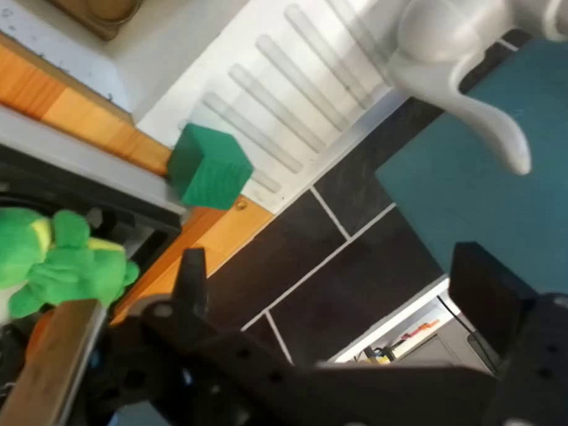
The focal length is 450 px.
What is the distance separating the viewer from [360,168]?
0.267 m

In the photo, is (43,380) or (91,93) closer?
(43,380)

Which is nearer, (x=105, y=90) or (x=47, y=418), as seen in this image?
(x=47, y=418)

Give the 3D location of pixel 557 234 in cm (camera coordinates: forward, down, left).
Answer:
(16.9, 0.8, -9.7)

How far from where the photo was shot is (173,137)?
222 mm

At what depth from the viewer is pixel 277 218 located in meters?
0.292

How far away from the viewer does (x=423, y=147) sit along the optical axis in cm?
21.3

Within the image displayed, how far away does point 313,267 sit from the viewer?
10.41 inches

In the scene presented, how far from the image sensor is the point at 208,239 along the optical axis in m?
0.283

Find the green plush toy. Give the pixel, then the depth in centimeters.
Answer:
(65, 263), 17.9 centimeters

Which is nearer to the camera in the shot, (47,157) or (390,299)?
(47,157)

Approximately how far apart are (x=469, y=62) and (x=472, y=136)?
36 millimetres

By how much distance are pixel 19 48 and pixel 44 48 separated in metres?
0.018

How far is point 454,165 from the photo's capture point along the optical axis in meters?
0.202

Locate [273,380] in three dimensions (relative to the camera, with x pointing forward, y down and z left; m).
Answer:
(0.085, 0.031, 0.002)

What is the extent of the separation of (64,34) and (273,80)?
0.357 ft

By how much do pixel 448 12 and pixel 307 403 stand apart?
151 mm

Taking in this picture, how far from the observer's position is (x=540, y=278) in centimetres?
16.7
